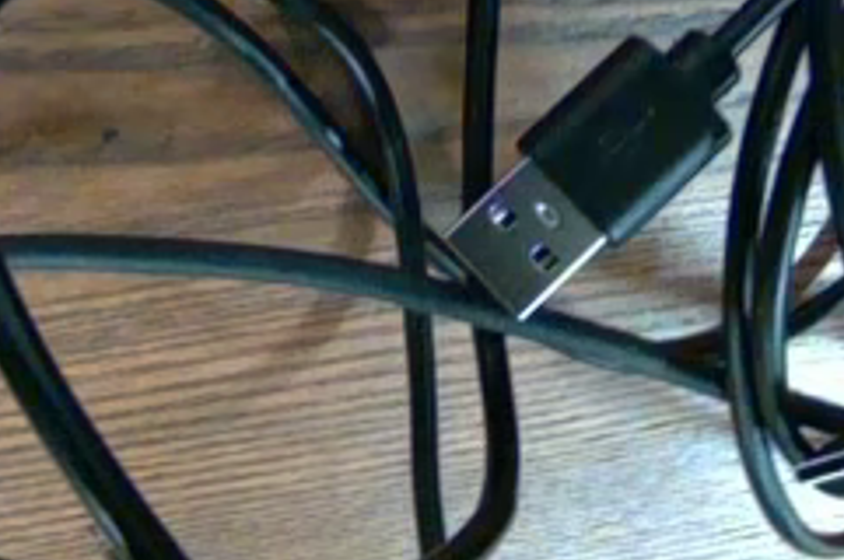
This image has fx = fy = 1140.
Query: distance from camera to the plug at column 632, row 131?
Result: About 4.7 inches
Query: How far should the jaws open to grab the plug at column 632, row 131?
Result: About 0.6 inches
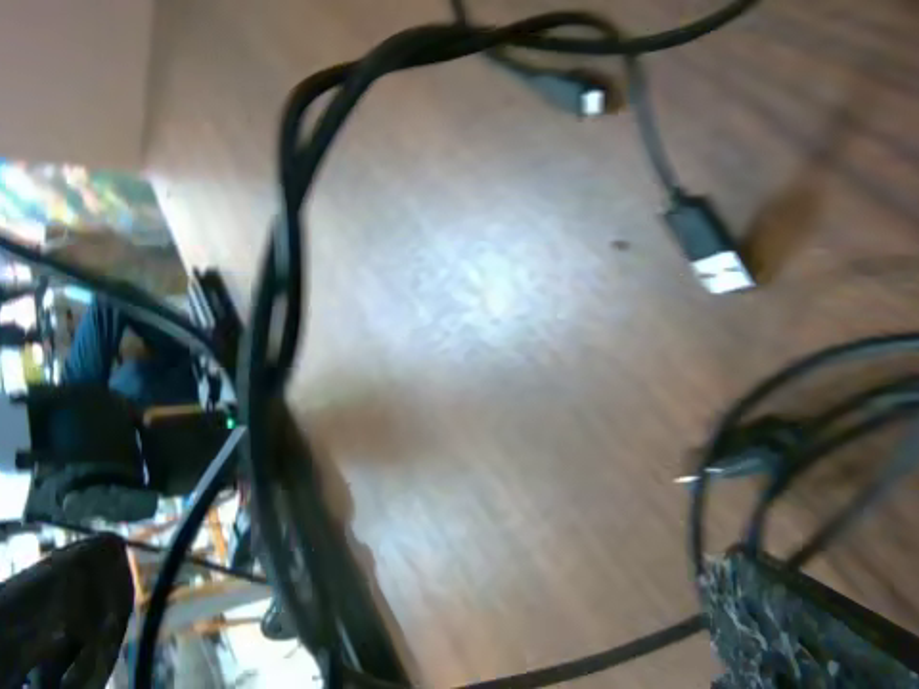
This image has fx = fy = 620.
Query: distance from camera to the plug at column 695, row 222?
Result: About 7.2 inches
